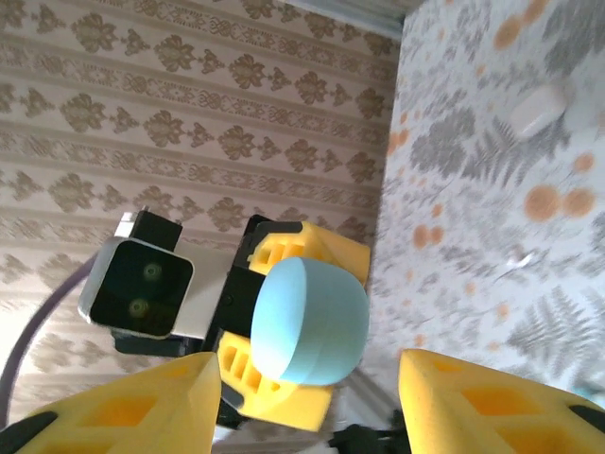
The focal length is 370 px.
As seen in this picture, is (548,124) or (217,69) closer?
(548,124)

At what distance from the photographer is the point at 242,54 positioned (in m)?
0.721

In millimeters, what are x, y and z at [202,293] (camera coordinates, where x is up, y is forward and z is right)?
(-37, 202, -56)

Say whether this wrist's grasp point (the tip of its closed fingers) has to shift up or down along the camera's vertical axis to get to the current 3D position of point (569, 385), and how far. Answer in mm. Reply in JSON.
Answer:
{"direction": "down", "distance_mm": 116}

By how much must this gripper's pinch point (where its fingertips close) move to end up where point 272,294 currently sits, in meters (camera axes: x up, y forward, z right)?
(0.013, 0.031, -0.012)

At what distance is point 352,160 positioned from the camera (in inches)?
31.53

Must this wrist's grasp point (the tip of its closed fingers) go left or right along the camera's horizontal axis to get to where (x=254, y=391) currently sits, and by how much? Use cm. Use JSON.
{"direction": "left", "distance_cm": 2.1}

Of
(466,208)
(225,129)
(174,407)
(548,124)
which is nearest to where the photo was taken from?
(174,407)

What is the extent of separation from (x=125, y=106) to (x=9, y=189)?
0.774 feet

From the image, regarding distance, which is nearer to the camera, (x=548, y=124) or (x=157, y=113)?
(x=548, y=124)

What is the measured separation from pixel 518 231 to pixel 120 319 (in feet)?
1.381

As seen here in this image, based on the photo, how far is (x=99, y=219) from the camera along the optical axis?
65.9cm

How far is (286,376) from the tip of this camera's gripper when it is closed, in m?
0.022

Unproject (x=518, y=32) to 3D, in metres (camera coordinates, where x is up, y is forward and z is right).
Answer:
(0.245, 0.460, 0.269)

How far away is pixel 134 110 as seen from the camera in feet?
2.190

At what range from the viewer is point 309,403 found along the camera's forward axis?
0.136 m

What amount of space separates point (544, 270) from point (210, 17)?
697mm

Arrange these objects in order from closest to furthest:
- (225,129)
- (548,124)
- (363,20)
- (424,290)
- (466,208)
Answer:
(548,124) < (466,208) < (424,290) < (225,129) < (363,20)

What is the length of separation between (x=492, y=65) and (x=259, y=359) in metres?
0.527

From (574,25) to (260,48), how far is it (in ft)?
1.729

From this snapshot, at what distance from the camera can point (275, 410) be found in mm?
135

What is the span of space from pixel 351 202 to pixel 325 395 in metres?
0.684

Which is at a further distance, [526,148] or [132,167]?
[132,167]

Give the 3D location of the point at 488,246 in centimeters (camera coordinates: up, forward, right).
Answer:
(-2.5, 46.5, 23.2)

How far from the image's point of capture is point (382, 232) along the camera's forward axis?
0.722 m

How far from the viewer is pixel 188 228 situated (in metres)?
0.707

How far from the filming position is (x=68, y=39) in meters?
0.628
